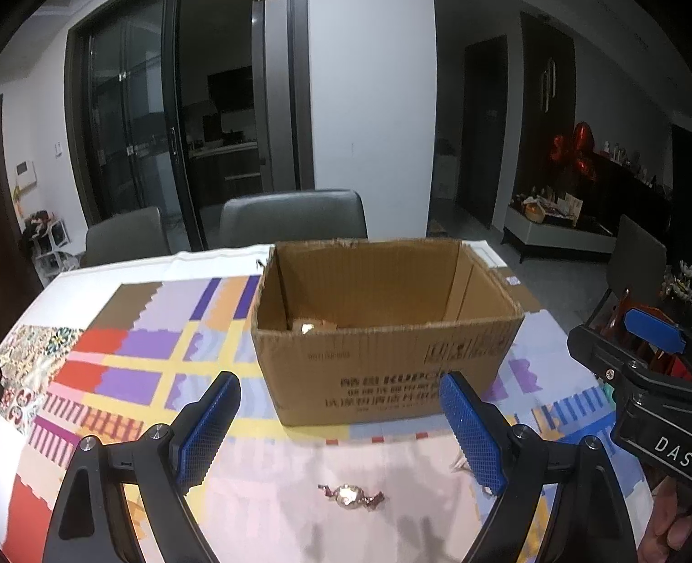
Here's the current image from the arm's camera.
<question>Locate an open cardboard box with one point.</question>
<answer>(389, 349)</answer>
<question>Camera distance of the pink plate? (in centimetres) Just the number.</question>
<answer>not in the image</answer>
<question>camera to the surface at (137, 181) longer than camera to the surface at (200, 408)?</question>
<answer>yes</answer>
